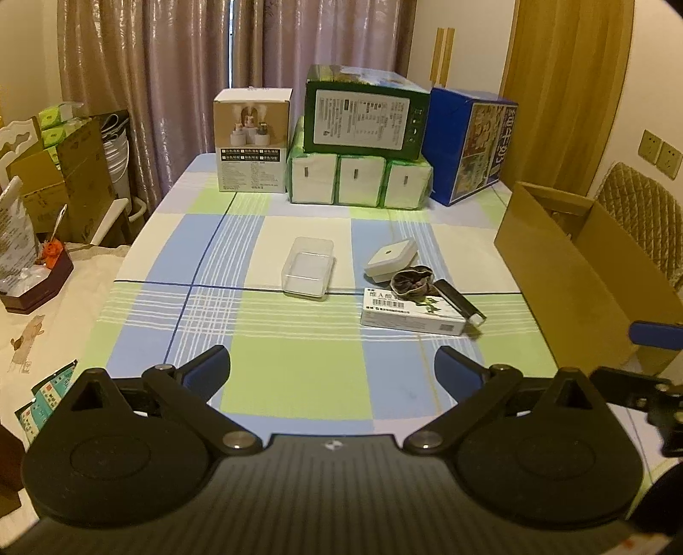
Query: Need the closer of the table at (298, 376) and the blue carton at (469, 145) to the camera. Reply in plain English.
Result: The nearer one is the table.
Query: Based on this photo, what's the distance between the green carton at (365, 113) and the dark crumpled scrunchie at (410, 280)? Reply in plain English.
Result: Straight line: 11.0 in.
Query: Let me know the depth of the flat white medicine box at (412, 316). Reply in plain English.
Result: Roughly 14.2 in.
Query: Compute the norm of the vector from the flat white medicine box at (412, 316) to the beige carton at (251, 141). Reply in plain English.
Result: Somewhere around 15.6 in.
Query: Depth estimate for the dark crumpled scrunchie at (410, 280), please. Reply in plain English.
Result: Approximately 15.0 in.
